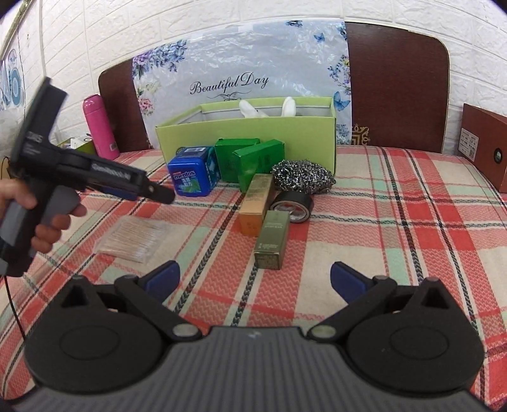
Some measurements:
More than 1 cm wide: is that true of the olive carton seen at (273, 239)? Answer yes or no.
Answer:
Yes.
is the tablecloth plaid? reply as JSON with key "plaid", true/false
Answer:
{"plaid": true}
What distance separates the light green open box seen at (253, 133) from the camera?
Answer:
30.8 cm.
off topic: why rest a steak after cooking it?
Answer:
Resting helps the meat hold on to its juices when you cut it.
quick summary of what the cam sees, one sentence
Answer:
A black gripper faces a table with a checked cloth holding small boxes, a metal scourer, a roll of tape and a green open box, while a hand holds a dark handheld device at the left.
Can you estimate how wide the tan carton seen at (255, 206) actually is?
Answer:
2.9 cm.
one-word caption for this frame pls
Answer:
Tabletop
